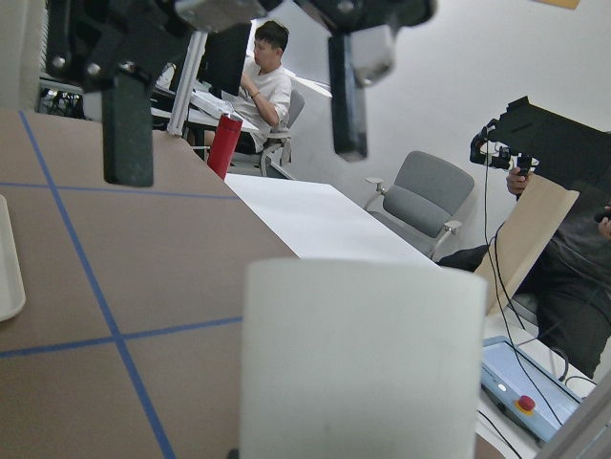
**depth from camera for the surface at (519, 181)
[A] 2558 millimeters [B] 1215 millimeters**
B

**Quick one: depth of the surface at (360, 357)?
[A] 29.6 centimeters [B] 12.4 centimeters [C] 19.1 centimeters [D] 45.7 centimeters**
B

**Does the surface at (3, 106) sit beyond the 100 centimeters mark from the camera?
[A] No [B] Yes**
B

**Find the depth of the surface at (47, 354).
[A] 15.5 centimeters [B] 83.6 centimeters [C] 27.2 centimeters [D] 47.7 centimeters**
D

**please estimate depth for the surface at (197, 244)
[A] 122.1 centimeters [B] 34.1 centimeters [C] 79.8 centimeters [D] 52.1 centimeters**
C

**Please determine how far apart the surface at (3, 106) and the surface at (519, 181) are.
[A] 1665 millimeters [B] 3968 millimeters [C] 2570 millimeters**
A

